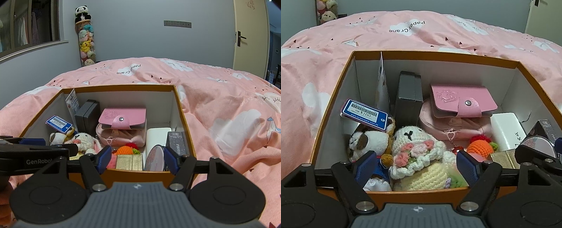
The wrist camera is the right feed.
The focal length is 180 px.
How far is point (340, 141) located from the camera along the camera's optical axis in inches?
7.71

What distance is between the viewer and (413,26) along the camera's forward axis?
69.4cm

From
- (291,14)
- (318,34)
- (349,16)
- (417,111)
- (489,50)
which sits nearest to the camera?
(417,111)

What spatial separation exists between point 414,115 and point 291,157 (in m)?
0.179

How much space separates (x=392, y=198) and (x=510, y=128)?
9.31 inches

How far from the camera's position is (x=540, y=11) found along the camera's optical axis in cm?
152.6

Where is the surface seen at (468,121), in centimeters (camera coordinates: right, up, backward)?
(7.5, -1.2, -27.5)

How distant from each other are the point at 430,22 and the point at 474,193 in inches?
30.79

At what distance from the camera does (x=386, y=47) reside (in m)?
0.518

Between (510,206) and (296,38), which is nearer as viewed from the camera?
(510,206)

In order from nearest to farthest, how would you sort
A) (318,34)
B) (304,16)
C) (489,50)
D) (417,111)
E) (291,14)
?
(417,111), (489,50), (318,34), (291,14), (304,16)

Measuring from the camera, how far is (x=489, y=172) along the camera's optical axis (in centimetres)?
8.8

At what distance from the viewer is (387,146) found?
0.206 m

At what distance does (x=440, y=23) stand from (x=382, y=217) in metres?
0.821

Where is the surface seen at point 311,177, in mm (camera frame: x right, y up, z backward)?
(-54, -32, -72)

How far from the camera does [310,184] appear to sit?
6.4 cm

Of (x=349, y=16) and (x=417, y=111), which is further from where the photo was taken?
(x=349, y=16)

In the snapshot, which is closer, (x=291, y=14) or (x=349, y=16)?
(x=349, y=16)

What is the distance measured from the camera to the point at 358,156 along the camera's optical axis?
19.9 centimetres

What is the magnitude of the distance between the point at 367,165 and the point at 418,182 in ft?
0.229

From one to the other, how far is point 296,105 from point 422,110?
20.5 centimetres

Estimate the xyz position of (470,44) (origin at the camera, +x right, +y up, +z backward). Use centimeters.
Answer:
(17.5, 24.5, -58.1)

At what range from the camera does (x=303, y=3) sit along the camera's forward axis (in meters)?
1.303
